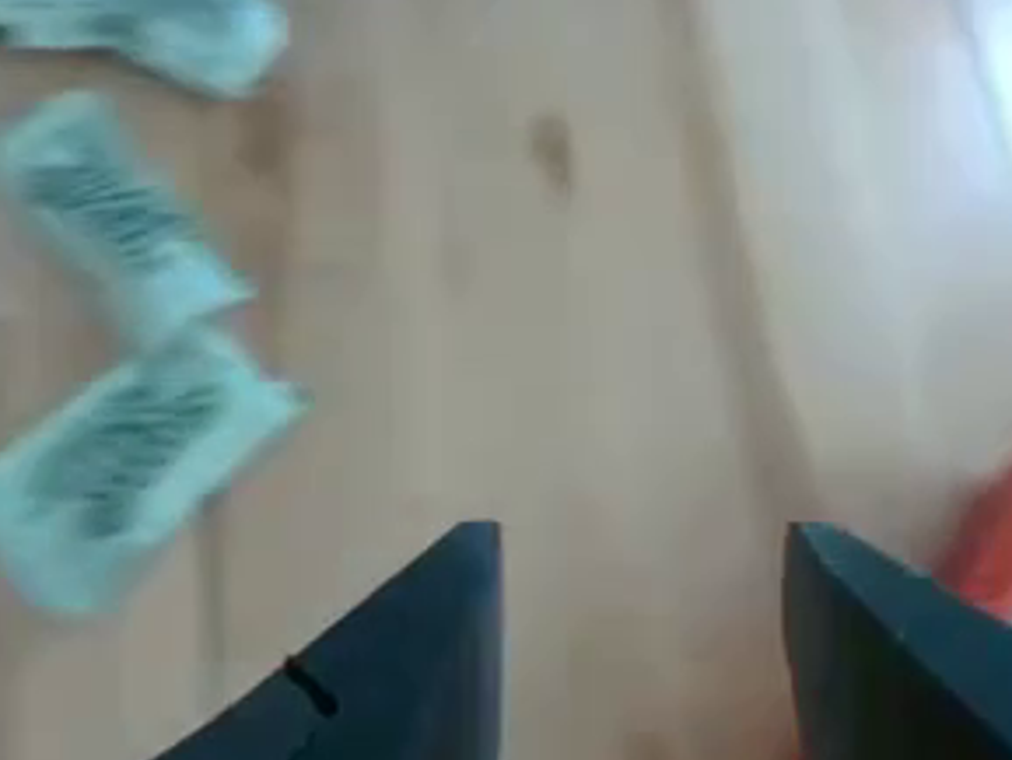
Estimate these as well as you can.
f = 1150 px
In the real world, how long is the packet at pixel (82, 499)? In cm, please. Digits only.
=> 5.7
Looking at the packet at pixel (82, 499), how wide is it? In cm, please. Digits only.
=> 3.0
